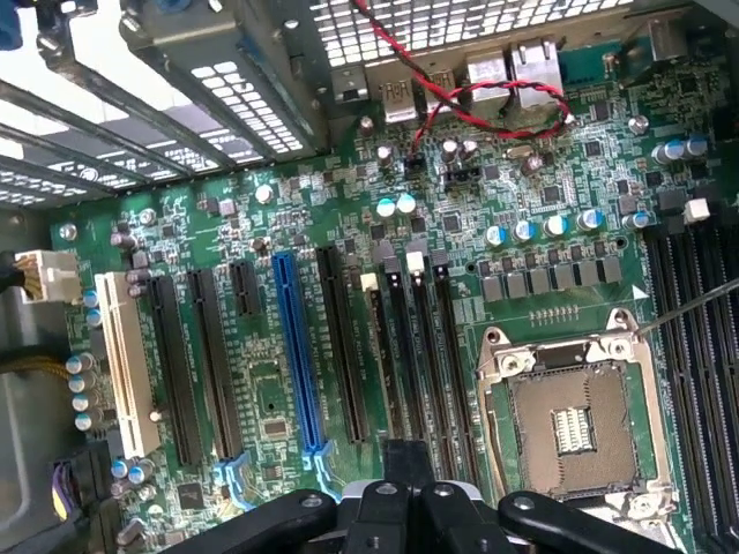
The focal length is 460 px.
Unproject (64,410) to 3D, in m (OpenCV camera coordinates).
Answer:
(-0.147, 0.062, 0.218)

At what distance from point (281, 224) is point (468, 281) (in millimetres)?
91

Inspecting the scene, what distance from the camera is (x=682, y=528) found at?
7.90 inches

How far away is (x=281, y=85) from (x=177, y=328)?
128 millimetres

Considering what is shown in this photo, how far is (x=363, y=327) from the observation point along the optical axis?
211 mm

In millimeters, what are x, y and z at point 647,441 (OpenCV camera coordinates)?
(125, 71, 201)

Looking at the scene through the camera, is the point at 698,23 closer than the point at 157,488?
Yes

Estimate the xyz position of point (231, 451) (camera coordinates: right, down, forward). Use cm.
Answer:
(-6.3, 7.8, 20.9)

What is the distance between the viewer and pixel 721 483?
195 mm

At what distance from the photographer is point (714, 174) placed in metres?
0.197

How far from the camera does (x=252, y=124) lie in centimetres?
16.1

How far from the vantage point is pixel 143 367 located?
0.216 m

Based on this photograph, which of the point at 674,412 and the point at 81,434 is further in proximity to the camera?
the point at 81,434

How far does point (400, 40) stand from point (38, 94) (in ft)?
0.375

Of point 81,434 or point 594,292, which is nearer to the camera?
point 594,292

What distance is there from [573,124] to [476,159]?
4.4 centimetres

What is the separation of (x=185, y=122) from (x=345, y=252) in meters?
0.087

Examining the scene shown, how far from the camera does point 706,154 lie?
196mm

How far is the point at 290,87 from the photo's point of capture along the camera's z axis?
0.489 feet

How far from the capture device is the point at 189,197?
0.218 metres

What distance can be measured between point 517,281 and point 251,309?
0.393 ft
